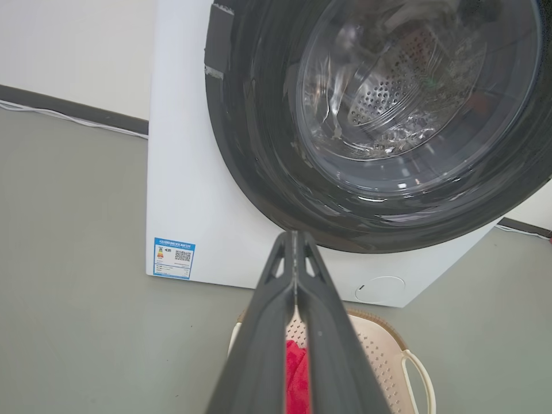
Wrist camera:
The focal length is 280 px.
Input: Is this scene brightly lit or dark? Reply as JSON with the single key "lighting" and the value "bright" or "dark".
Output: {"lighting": "bright"}
Input: Report the point-to-point distance between the basket at (380,351) and point (363,188). Use a full sentence.
Output: Measured point to point, the basket at (380,351) and point (363,188) are 11.1 inches apart.
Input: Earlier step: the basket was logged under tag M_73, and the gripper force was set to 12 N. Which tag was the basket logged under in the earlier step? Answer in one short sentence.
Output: The basket was logged under tag M_73.
Input: So how far away from us is the basket at (380,351) in this picture? Use a full sentence.
Output: Along the camera's viewing axis, the basket at (380,351) is 18.2 inches out.
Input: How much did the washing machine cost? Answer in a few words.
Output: Can't tell from the photo.
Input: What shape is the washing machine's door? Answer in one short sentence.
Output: The washing machine's door is round.
Input: Roughly how far is point (401,33) from point (492,198) in the actual scene? Use a full sentence.
Output: The Euclidean distance from point (401,33) to point (492,198) measures 11.0 inches.
Input: What's the range from the camera to point (401,33)? Use a full sentence.
Output: The camera is separated from point (401,33) by 12.1 inches.
